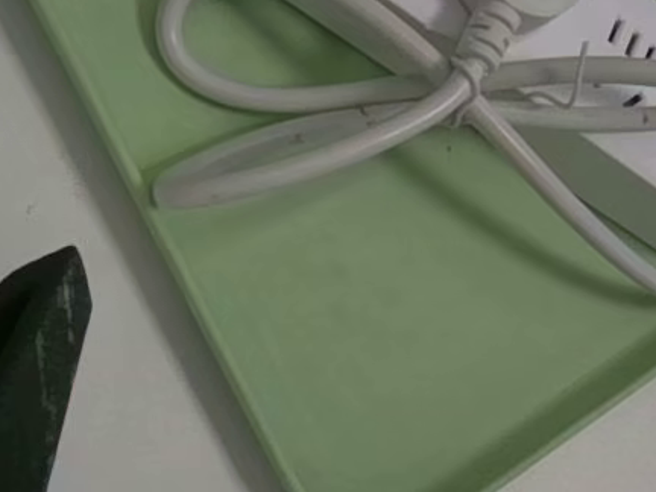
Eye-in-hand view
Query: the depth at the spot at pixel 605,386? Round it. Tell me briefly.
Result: Estimated at 0.28 m.
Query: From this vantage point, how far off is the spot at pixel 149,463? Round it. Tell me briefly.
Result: I'd estimate 0.24 m.
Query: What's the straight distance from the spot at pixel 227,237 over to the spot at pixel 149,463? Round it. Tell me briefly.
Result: It's about 0.06 m.
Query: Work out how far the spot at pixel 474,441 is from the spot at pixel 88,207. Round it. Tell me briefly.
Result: Best guess: 0.12 m.
